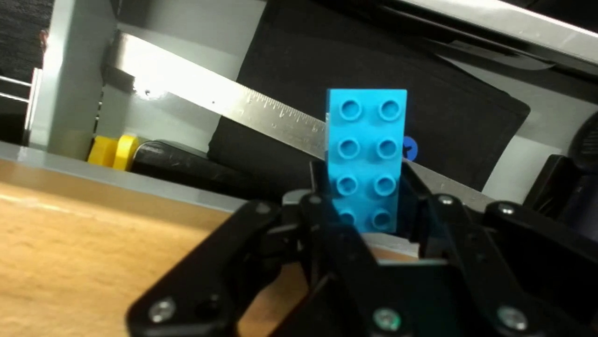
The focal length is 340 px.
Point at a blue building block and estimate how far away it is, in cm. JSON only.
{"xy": [367, 154], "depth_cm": 15.2}
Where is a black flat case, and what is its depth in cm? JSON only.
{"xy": [289, 60], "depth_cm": 26.3}
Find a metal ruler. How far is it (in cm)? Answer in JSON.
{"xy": [224, 95], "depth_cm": 24.3}
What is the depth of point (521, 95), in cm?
29.4
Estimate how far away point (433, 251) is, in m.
0.12
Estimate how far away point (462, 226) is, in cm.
10.3
